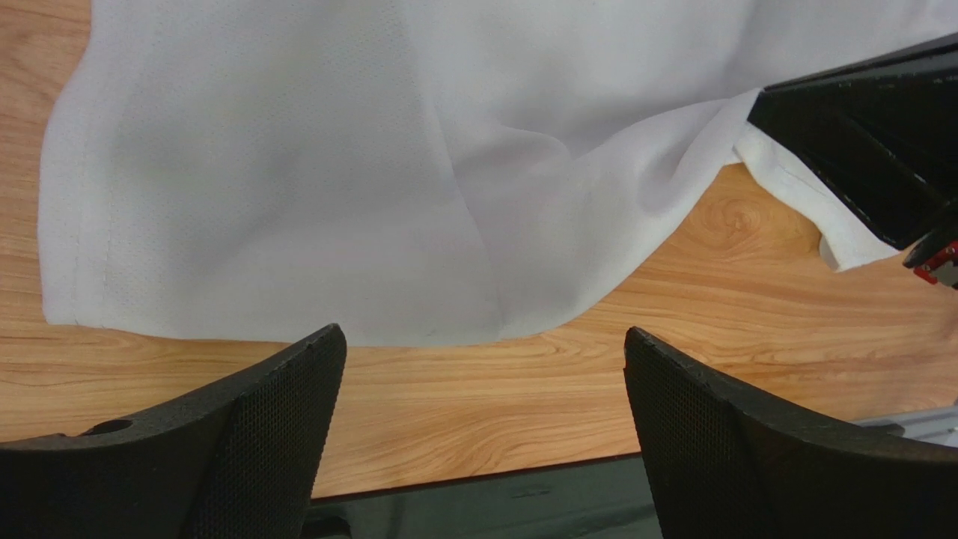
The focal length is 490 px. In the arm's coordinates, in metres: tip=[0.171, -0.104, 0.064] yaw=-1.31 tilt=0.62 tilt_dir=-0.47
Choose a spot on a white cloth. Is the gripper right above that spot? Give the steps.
White cloth: at (404, 169)
Where the gripper would land: (421, 265)
Offset right in the image ≈ -0.004 m
Offset up in the image ≈ 0.039 m
Image right, in the arm's axes = (cos(yaw), sin(yaw)) = (cos(-1.31), sin(-1.31)) = (0.258, -0.966)
Image up, in the arm's axes = (-sin(yaw), cos(yaw)) = (0.966, 0.258)
Move = offset right · image right + offset up · image up = -0.004 · (0.258, -0.966) + 0.039 · (0.966, 0.258) = (0.037, 0.014) m
New position = tip + move = (0.171, -0.104) + (0.037, 0.014) = (0.208, -0.090) m
Length of the move = √(0.037² + 0.014²) = 0.040 m
Lined up (within 0.02 m)? 0.040 ≥ 0.02, so no
